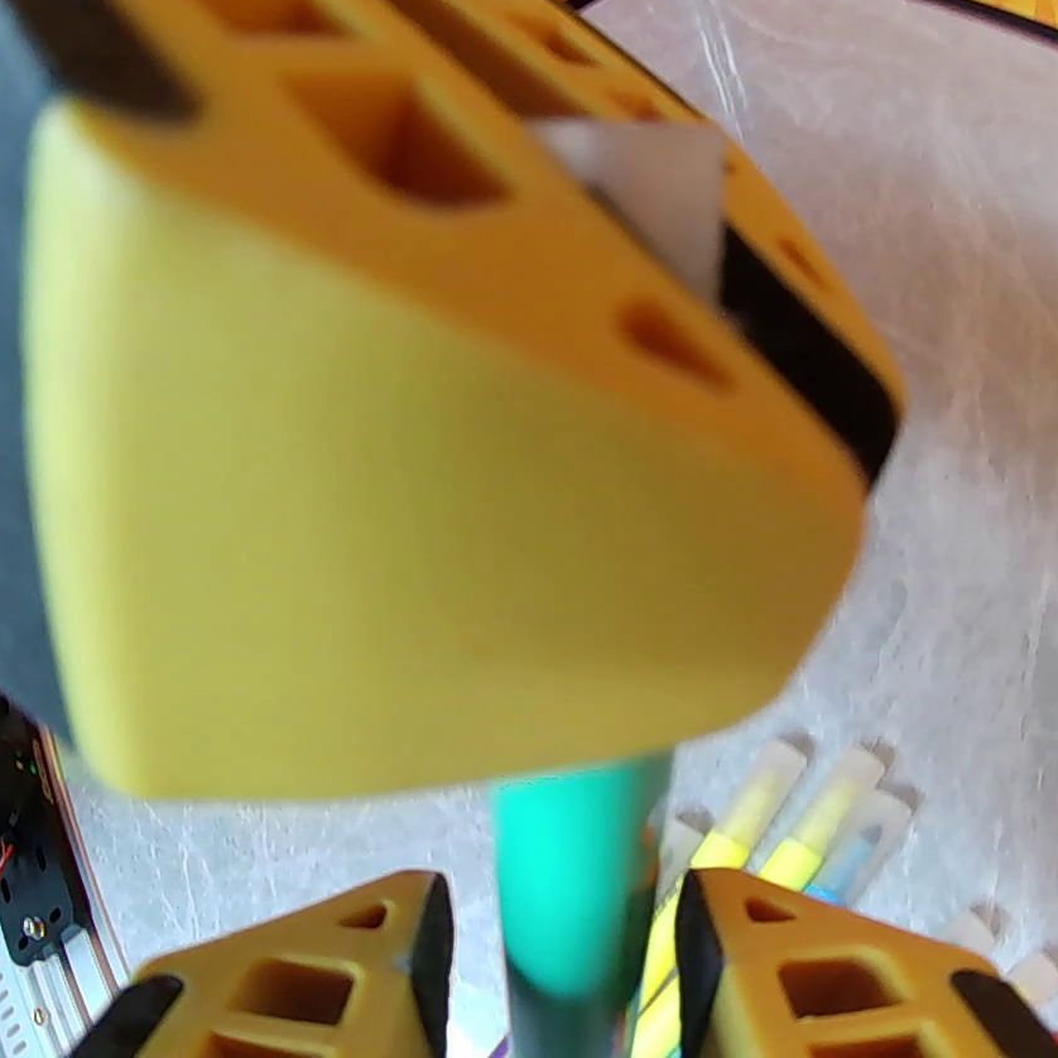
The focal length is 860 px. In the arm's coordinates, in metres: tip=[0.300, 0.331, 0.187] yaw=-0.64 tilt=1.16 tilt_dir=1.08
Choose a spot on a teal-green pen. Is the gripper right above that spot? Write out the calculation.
Teal-green pen: pixel (576, 836)
Where the gripper would land: (563, 884)
Error right in the image ~ 0.010 m
Error up in the image ~ 0.000 m
Image right, in the arm's axes = (cos(yaw), sin(yaw)) = (cos(-0.64), sin(-0.64)) = (0.802, -0.597)
Image up, in the arm's axes = (-sin(yaw), cos(yaw)) = (0.597, 0.802)
Move = error right * image right + error up * image up = 0.010 * (0.802, -0.597) + 0.000 * (0.597, 0.802) = (0.008, -0.006) m
New position = tip + move = (0.300, 0.331) + (0.008, -0.006) = (0.308, 0.325) m
Distance to move = sqrt(0.008**2 + (-0.006)**2) = 0.010 m
Lined up (within 0.02 m)? 0.010 < 0.02, so yes
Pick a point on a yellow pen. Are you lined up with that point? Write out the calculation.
Yellow pen: pixel (783, 764)
Where the gripper would land: (563, 884)
Error right in the image ~ 0.019 m
Error up in the image ~ 0.063 m
Image right, in the arm's axes = (cos(yaw), sin(yaw)) = (cos(-0.64), sin(-0.64)) = (0.802, -0.597)
Image up, in the arm's axes = (-sin(yaw), cos(yaw)) = (0.597, 0.802)
Move = error right * image right + error up * image up = 0.019 * (0.802, -0.597) + 0.063 * (0.597, 0.802) = (0.053, 0.039) m
New position = tip + move = (0.300, 0.331) + (0.053, 0.039) = (0.353, 0.370) m
Distance to move = sqrt(0.053**2 + 0.039**2) = 0.066 m
Lined up (within 0.02 m)? 0.066 >= 0.02, so no
